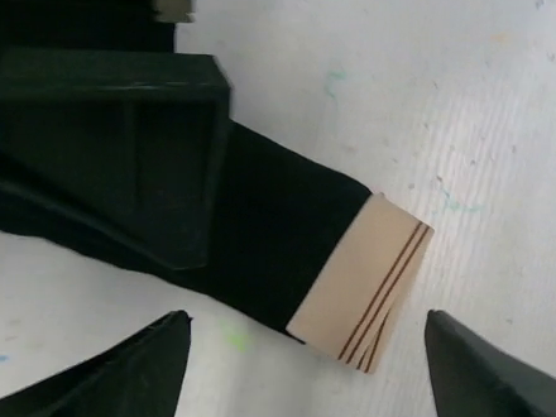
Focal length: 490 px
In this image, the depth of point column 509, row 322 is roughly 9 in.
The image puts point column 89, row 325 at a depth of 10 in.
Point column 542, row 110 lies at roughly 10 in from the camera.
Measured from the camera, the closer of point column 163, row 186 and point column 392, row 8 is point column 163, row 186.
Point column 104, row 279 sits 10 in from the camera.
